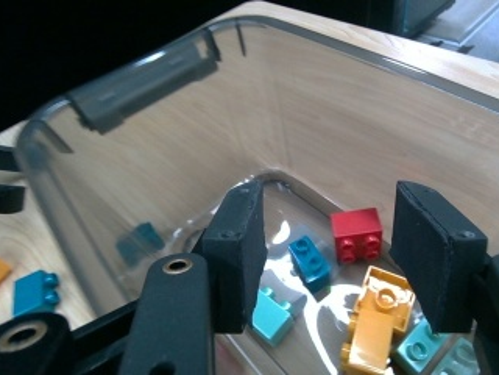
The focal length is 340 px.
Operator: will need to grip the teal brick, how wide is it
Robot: 2.1 cm
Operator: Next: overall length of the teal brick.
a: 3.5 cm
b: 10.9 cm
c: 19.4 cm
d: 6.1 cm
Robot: a
